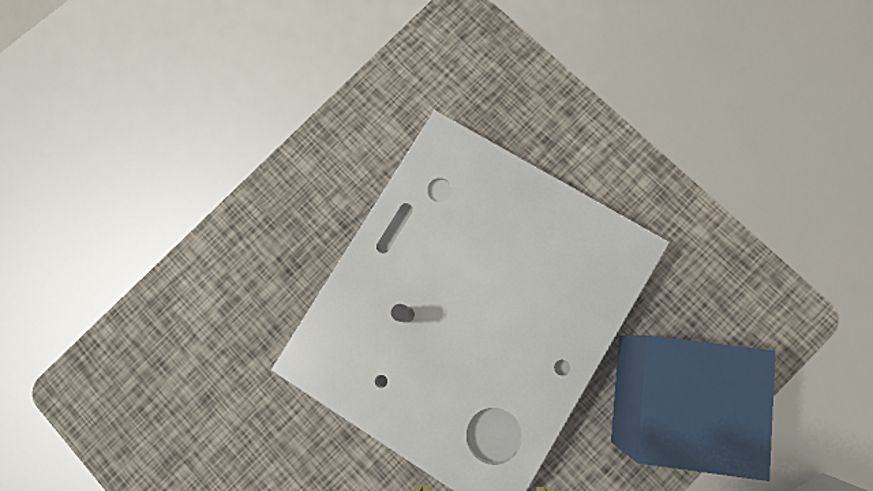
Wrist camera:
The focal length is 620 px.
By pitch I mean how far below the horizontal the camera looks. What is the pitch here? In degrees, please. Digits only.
81

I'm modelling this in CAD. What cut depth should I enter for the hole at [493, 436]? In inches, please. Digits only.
0.3

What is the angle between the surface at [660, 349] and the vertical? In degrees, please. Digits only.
90

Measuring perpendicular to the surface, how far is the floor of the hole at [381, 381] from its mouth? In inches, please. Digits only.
0.3

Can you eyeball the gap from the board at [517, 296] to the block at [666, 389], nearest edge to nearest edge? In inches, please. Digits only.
0.2

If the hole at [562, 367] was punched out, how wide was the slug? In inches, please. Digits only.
0.3

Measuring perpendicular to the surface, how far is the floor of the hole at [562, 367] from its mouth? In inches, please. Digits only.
0.3

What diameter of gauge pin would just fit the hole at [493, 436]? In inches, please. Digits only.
1.0

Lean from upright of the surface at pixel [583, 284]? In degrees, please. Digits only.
90

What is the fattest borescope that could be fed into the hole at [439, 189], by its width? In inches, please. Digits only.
0.5

